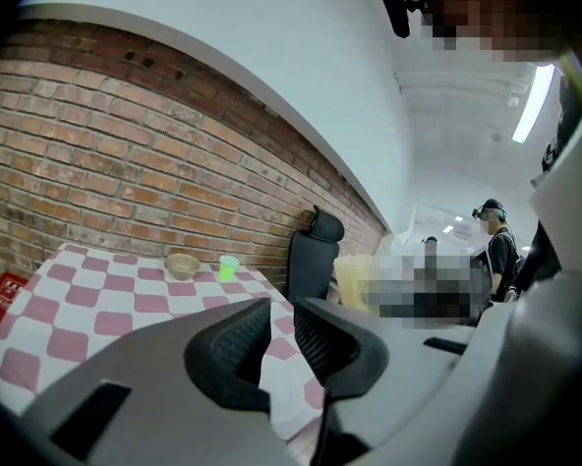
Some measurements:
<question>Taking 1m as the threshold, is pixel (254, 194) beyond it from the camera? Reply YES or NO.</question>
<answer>NO.</answer>
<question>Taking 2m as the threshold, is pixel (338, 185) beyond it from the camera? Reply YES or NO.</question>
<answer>NO.</answer>
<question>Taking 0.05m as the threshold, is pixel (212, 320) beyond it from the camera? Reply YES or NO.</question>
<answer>YES.</answer>
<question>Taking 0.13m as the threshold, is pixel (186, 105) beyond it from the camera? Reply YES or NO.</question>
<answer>YES.</answer>
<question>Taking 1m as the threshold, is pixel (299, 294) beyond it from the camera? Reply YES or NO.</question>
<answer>NO.</answer>
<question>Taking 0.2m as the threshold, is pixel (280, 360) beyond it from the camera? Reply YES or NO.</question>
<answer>YES.</answer>
